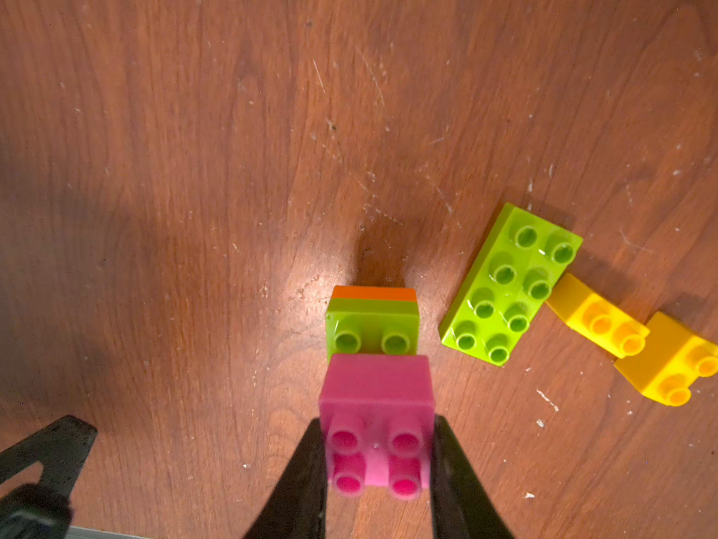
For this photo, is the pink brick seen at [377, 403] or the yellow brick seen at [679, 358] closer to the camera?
pink brick
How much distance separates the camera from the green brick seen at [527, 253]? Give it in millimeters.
121
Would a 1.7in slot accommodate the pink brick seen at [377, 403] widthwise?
Yep.
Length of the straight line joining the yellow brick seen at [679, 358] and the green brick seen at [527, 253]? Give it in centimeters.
7.8
